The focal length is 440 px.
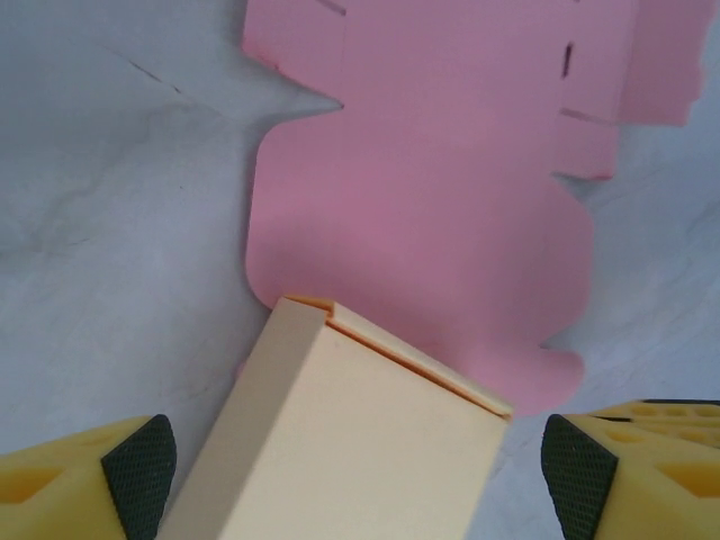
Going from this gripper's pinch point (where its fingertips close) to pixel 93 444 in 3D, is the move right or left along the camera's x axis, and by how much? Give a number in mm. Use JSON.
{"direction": "left", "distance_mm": 46}

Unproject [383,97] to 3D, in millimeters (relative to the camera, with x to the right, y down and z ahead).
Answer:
(13, -78, 197)

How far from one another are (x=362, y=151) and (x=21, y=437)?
159 mm

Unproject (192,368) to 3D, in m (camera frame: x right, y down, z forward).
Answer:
(-0.058, 0.035, 0.160)

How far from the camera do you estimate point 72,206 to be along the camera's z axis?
0.456ft

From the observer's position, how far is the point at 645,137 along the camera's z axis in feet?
1.011

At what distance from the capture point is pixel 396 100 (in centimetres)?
20.0

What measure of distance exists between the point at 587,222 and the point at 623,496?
0.245 metres

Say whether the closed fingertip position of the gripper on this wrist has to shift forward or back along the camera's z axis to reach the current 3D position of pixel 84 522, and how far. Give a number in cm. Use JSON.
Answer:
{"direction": "back", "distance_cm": 2.8}

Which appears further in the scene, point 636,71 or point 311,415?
point 636,71

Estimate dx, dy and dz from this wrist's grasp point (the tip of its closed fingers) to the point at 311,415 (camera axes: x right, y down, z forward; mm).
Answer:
(-14, 9, 42)

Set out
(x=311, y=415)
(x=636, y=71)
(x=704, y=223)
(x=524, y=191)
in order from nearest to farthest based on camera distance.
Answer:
1. (x=311, y=415)
2. (x=524, y=191)
3. (x=636, y=71)
4. (x=704, y=223)

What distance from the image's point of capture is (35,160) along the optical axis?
0.134m

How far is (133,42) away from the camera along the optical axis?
146mm

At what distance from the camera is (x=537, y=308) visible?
25.6 centimetres

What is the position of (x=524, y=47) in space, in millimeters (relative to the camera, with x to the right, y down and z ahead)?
(95, -124, 242)

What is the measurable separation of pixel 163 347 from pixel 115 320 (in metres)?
0.018

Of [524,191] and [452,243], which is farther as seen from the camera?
[524,191]

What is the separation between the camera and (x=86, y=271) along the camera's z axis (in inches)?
5.58

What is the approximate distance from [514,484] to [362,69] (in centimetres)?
23.6

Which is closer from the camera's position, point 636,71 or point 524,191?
point 524,191

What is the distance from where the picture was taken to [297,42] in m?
0.175

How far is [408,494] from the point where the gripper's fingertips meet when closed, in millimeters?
80

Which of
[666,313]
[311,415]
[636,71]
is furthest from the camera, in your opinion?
[666,313]

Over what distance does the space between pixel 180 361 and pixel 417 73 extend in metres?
0.162

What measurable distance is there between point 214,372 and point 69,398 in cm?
4.6

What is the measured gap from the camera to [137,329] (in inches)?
5.91
